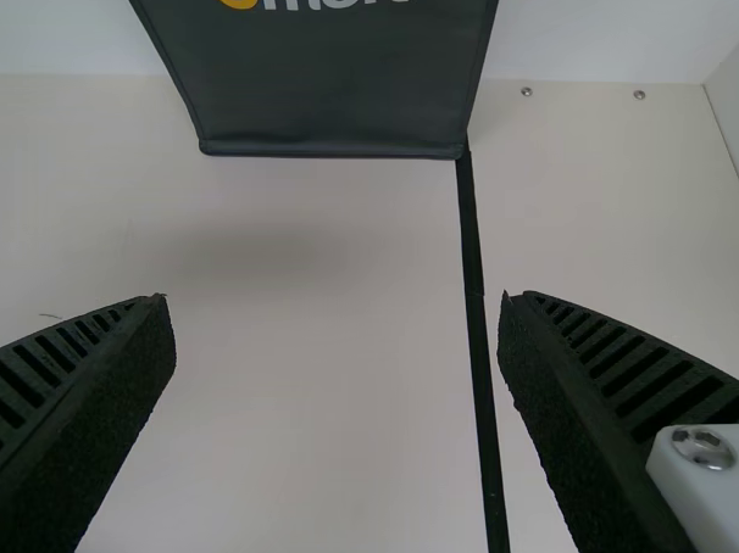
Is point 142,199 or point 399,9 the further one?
point 142,199

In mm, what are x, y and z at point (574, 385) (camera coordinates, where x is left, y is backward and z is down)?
(-35, -81, 18)

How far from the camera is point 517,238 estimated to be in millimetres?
493

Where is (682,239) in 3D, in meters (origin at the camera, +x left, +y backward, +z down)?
(-0.325, -0.494, -0.039)

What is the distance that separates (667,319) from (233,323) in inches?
16.30

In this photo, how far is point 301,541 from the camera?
1.227ft

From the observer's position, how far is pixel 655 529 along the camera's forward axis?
5.7cm

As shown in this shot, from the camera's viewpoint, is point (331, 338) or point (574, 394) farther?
point (331, 338)

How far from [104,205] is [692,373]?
0.551 m

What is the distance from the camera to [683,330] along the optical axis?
45.1cm

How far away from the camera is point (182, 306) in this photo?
0.458m

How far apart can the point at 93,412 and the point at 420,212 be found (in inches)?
17.56

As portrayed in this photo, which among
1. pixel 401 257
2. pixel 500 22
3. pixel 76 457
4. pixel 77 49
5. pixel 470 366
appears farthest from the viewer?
pixel 77 49

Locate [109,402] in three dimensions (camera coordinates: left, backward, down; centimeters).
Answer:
(4.7, -8.5, 2.3)

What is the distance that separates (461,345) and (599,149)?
0.958ft

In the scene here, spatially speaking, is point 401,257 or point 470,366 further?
point 401,257

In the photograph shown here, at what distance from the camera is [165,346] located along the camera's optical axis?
0.111 meters

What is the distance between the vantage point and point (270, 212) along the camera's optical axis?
1.651 ft

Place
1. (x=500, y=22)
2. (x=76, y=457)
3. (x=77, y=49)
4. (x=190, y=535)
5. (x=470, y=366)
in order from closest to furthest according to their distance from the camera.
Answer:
(x=76, y=457) < (x=190, y=535) < (x=470, y=366) < (x=500, y=22) < (x=77, y=49)

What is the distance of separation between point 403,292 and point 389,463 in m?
0.156

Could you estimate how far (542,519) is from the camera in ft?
1.252

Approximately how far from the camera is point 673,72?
0.575 m

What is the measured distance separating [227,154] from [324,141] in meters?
0.110
